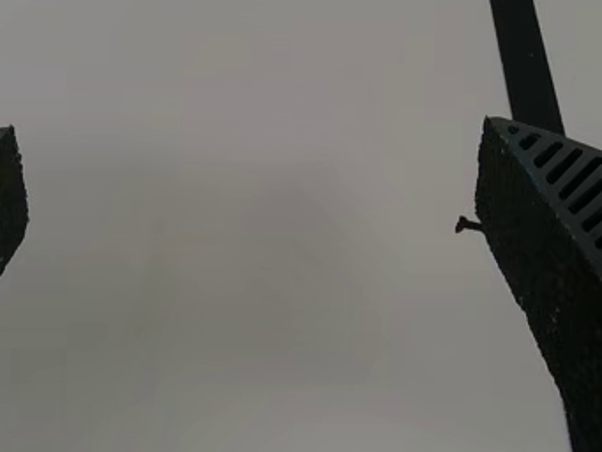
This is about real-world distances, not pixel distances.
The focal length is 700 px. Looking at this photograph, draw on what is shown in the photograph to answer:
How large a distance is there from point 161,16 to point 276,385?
0.217 m

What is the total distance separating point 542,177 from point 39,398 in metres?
0.230

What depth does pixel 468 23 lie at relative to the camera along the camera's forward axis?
0.375 meters

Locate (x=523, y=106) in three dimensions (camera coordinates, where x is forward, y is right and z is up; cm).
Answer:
(34.4, 11.2, 6.0)

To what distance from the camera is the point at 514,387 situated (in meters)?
0.273

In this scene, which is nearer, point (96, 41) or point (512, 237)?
point (512, 237)

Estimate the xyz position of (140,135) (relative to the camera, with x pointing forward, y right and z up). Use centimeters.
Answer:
(33.5, -7.8, 4.5)

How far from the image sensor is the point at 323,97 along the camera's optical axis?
1.139 feet

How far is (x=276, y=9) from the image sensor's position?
38.2 centimetres

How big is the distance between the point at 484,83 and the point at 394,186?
0.082 meters

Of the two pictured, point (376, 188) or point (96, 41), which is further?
point (96, 41)

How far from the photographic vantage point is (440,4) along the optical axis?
0.383 m

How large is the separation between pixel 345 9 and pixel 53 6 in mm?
167

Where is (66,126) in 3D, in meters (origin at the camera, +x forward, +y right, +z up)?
(0.339, -0.116, 0.050)

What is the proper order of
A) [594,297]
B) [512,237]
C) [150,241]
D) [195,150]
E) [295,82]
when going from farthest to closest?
[295,82] → [195,150] → [150,241] → [512,237] → [594,297]

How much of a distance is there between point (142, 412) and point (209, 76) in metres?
0.171

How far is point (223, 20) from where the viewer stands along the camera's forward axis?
0.377 m

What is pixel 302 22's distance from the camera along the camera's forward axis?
376 millimetres

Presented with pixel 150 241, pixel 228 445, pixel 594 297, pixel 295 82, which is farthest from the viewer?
pixel 295 82

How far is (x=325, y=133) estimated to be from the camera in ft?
1.102

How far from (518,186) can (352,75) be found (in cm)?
26.1

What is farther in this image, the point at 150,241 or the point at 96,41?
the point at 96,41

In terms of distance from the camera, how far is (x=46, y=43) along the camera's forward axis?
36.8cm
